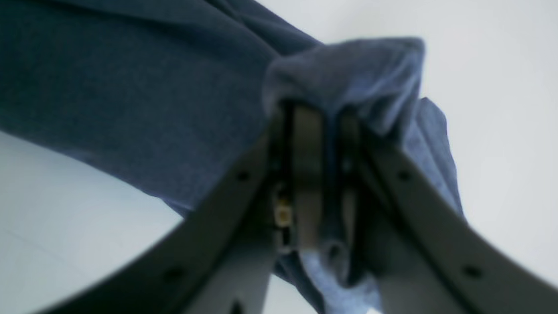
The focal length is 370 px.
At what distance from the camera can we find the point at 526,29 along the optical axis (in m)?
0.354

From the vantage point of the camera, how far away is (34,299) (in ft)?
0.877

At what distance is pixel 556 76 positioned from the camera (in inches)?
13.89

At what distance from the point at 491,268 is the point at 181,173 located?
0.242 m

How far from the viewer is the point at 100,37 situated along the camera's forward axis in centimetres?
27.5

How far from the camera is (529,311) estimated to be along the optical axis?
4.8 cm

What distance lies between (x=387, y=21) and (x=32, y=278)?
34.1 cm

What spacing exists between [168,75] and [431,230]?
0.822 feet

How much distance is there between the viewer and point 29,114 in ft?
0.877

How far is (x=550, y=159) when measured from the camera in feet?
1.109

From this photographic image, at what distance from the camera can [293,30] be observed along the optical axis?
301mm

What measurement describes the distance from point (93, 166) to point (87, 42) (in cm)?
8.7

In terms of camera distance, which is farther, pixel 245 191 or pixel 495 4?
pixel 495 4

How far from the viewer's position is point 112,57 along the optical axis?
27.5 cm

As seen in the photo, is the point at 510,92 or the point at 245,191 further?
the point at 510,92

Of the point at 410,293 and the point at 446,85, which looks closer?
the point at 410,293

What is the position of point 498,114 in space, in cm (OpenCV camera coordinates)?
(21.6, -4.2, 33.6)

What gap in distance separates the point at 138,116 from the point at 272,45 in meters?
0.114

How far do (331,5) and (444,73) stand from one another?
0.410 feet

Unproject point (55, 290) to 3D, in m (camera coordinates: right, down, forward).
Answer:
(-0.148, 0.089, 0.269)

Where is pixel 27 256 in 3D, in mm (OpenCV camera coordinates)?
(-166, 65, 269)
